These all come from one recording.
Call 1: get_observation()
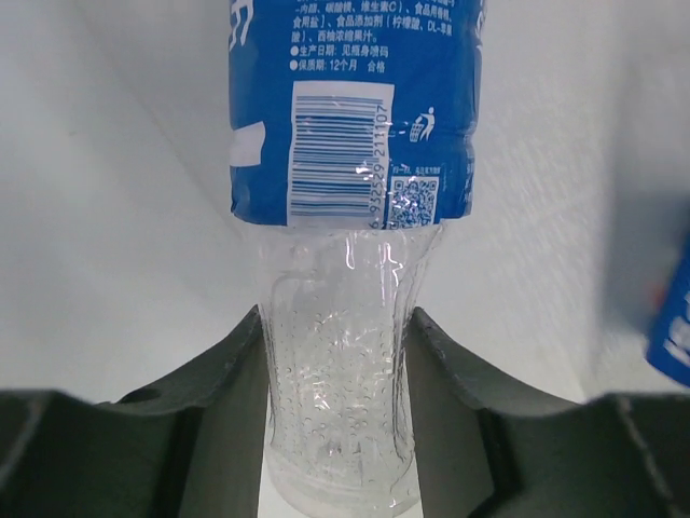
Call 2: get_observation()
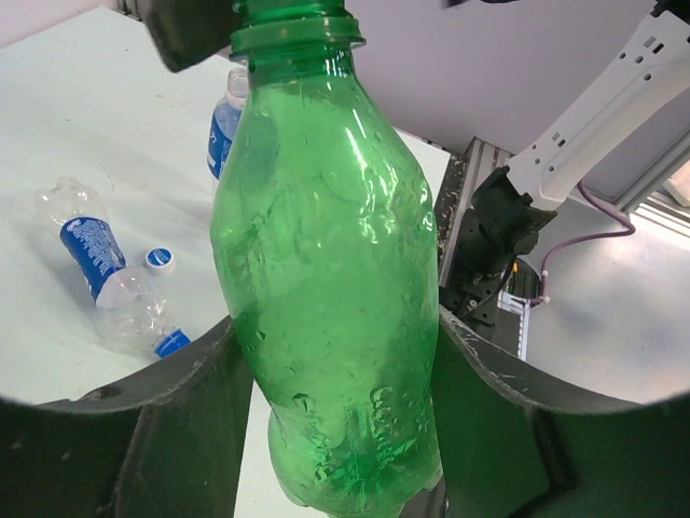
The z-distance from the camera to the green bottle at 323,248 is 9.7 cm.
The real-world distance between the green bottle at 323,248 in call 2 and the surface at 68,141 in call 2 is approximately 60.8 cm.
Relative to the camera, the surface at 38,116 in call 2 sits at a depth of 57.0 cm.
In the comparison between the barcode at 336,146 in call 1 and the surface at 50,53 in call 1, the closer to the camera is the barcode at 336,146 in call 1.
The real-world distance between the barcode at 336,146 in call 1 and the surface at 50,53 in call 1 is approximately 16.2 cm.
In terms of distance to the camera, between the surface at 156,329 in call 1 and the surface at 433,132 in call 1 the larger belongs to the surface at 156,329 in call 1.
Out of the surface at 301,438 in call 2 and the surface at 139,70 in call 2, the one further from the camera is the surface at 139,70 in call 2.
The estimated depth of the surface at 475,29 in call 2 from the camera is 66.6 cm.
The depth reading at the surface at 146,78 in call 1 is 18.0 cm.
